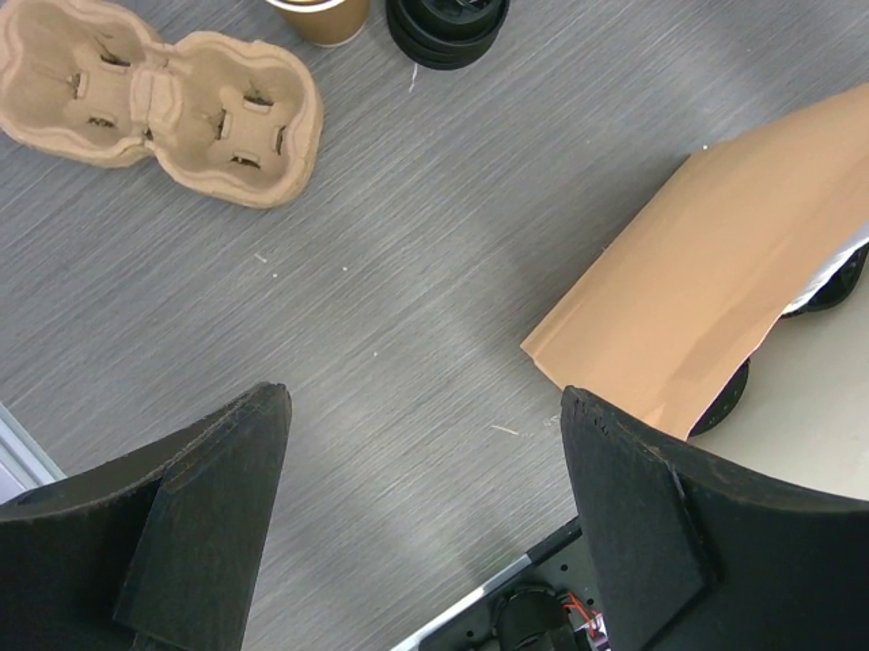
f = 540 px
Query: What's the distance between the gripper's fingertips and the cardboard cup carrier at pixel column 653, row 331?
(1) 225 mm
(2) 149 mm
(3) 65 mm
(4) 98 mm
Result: (2) 149 mm
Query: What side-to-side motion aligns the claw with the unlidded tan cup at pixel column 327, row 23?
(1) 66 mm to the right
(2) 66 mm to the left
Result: (2) 66 mm to the left
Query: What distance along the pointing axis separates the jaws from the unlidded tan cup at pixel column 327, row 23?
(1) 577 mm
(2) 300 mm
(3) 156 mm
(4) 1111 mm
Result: (2) 300 mm
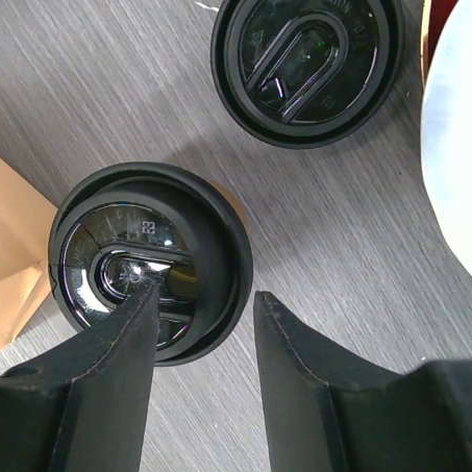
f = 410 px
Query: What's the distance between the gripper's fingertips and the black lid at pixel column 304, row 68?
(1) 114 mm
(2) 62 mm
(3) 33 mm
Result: (1) 114 mm
